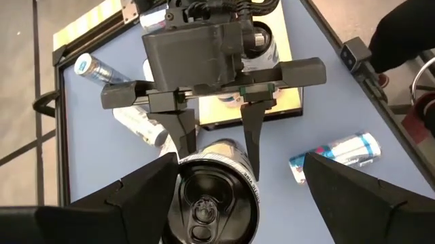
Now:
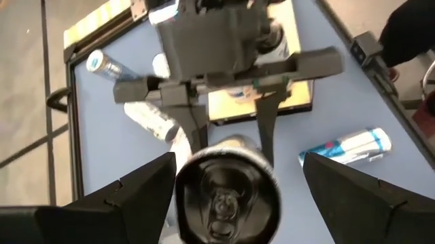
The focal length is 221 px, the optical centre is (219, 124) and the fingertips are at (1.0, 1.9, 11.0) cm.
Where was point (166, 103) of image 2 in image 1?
[154, 110]
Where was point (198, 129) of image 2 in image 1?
[186, 134]
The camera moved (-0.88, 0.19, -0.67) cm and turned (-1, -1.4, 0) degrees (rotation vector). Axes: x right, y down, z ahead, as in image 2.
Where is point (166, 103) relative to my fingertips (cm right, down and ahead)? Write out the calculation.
Match in image 1: (154, 110)
Lens distortion: small
Without the rotation = (154, 110) rotated by (1, 1.4, 0) degrees = (160, 106)
Disparity in x = 160 - 166 = -6 px, too small to triangulate
Depth ≈ 18.9 cm
Right of the camera = (x - centre x) × depth / focal length = (166 - 219) × 18.9 / 221 = -4.5 cm
Down from the camera = (y - centre y) × depth / focal length = (103 - 124) × 18.9 / 221 = -1.8 cm
From the fingertips = (right, down, depth) - fingertips = (-4.5, -1.8, 18.9) - (1.0, 1.9, 11.0) = (-5.5, -3.7, 7.9) cm
Between the fingers? no
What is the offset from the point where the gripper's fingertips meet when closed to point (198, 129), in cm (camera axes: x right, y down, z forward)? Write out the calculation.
Match in image 1: (186, 134)
Lens distortion: small, but the point shifts too little to triangulate reliably
Depth ≈ 19.6 cm
Right of the camera = (x - centre x) × depth / focal length = (198 - 219) × 19.6 / 221 = -1.9 cm
Down from the camera = (y - centre y) × depth / focal length = (129 - 124) × 19.6 / 221 = 0.4 cm
From the fingertips = (right, down, depth) - fingertips = (-1.9, 0.4, 19.6) - (1.0, 1.9, 11.0) = (-2.9, -1.5, 8.6) cm
Between the fingers? no
